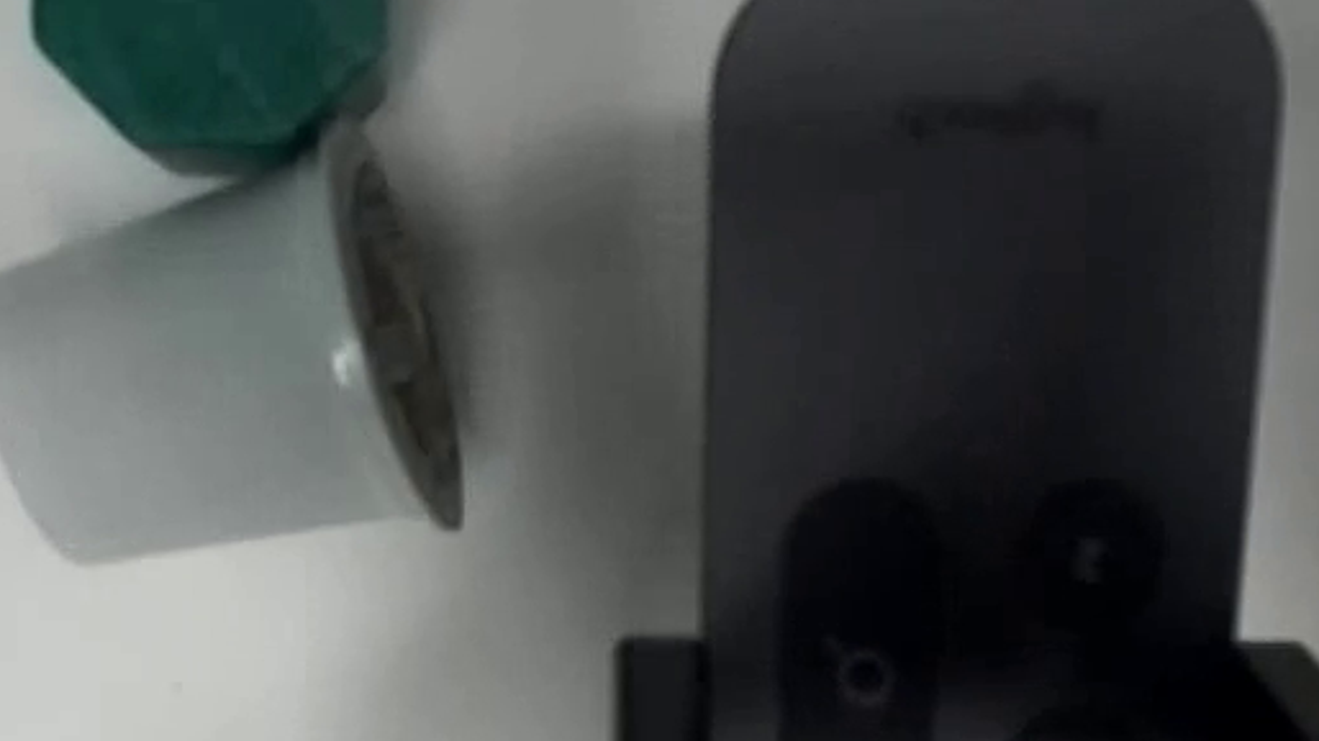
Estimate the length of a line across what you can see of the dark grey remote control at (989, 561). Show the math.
Real size ~ 4.6 cm
Edges: (705, 540), (1237, 580)
Size in the image = sqrt((1237 - 705)**2 + (580 - 540)**2) = 534 px
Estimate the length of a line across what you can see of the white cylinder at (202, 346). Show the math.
Real size ~ 4.0 cm
Edges: (163, 213), (258, 535)
Size in the image = sqrt((258 - 163)**2 + (535 - 213)**2) = 336 px
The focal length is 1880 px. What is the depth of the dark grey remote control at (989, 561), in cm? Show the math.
Distance = focal length * real size / size in the image = 1880 * 4.6 / 534 = 16.2 cm
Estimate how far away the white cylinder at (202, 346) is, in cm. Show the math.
Distance = focal length * real size / size in the image = 1880 * 4.0 / 336 = 22.4 cm
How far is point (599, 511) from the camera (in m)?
0.259
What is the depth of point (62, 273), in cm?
23.1
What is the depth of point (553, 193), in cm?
25.3
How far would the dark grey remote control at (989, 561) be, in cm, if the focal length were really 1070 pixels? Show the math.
Distance = focal length * real size / size in the image = 1070 * 4.6 / 534 = 9.2 cm
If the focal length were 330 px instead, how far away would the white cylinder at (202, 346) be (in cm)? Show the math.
Distance = focal length * real size / size in the image = 330 * 4.0 / 336 = 3.9 cm
